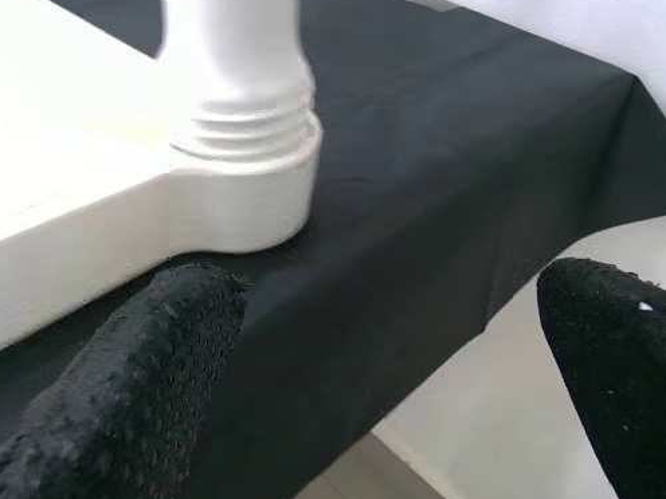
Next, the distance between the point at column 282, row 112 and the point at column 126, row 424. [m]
Approximately 0.132 m
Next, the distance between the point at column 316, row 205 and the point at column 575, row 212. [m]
Approximately 0.233 m
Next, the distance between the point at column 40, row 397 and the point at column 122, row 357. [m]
Approximately 0.010 m
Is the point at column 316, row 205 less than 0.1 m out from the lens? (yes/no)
No
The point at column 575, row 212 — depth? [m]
Approximately 0.375 m
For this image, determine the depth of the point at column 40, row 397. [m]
Approximately 0.063 m
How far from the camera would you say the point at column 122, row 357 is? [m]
Approximately 0.065 m
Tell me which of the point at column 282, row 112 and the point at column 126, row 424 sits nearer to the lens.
The point at column 126, row 424
